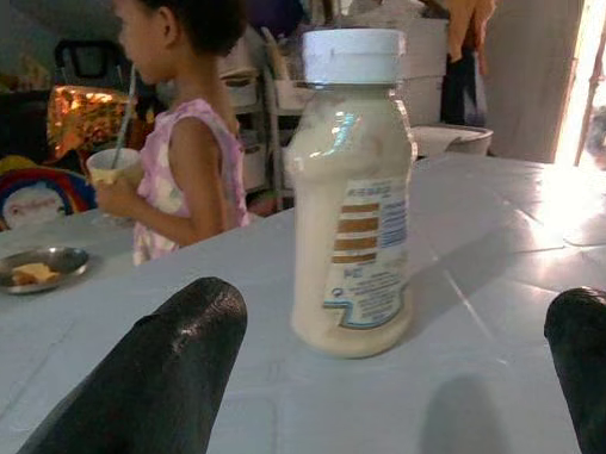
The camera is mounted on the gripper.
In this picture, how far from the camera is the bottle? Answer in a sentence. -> I'd say 19.2 centimeters.
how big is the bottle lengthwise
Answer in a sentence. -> It comes to about 13.7 centimeters.
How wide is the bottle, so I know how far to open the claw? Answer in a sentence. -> I'd estimate 4.8 centimeters.
